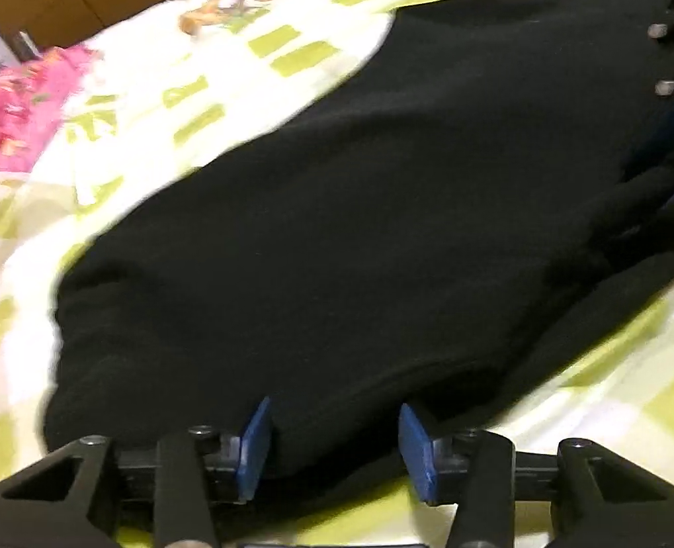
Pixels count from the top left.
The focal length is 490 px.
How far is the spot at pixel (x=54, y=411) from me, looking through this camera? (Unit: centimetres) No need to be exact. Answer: 18 centimetres.
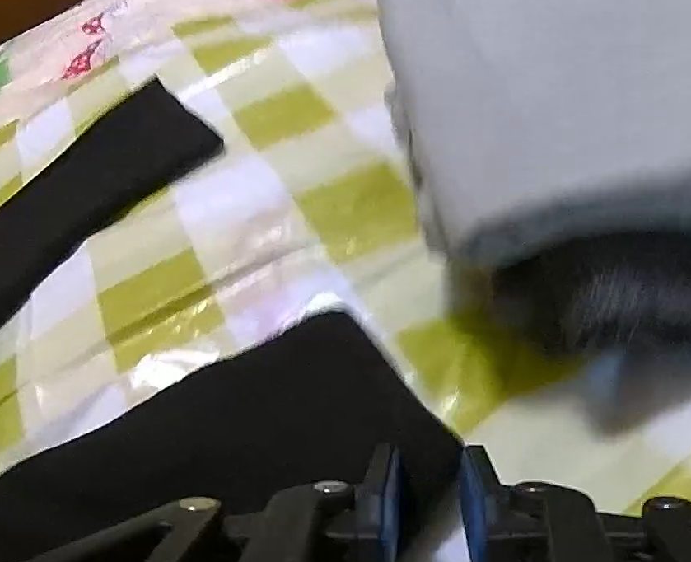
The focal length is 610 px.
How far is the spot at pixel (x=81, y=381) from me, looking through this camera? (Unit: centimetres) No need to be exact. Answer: 27 centimetres.
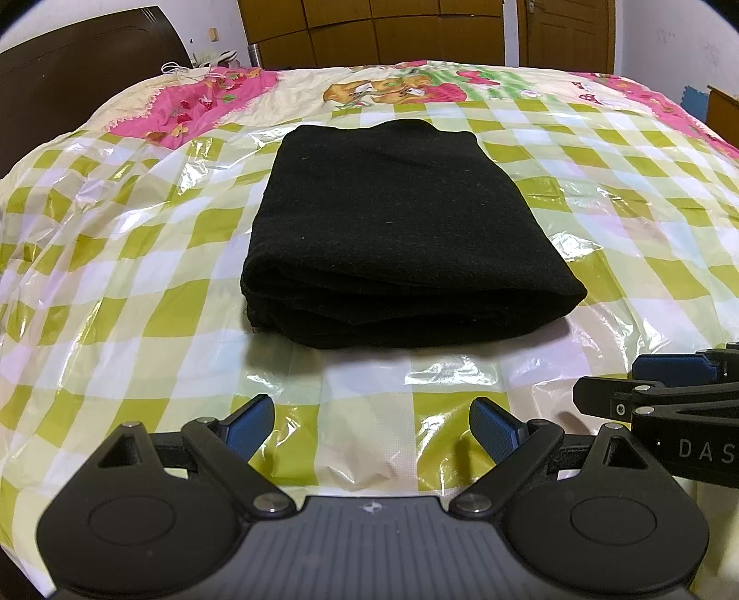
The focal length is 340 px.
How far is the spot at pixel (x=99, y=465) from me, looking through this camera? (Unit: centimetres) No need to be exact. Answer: 6 centimetres.
